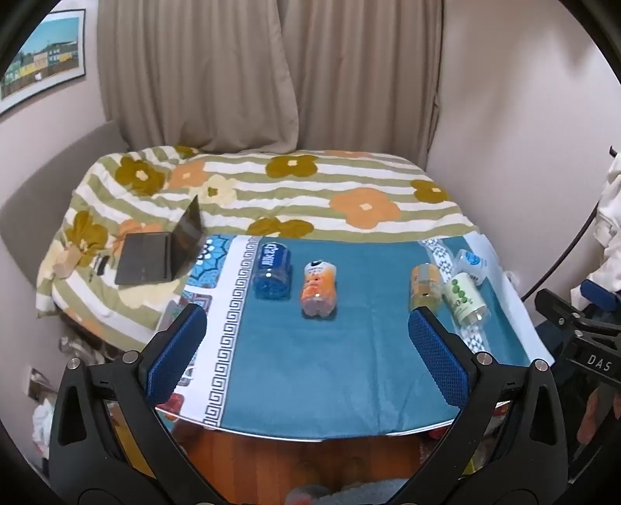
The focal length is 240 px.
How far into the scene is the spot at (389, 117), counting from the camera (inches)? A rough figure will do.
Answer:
52 in.
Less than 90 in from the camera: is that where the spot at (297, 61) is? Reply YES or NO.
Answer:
YES.
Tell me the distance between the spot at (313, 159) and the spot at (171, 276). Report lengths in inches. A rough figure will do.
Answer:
35 in.
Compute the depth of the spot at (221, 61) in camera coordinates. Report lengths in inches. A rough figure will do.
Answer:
40 in.
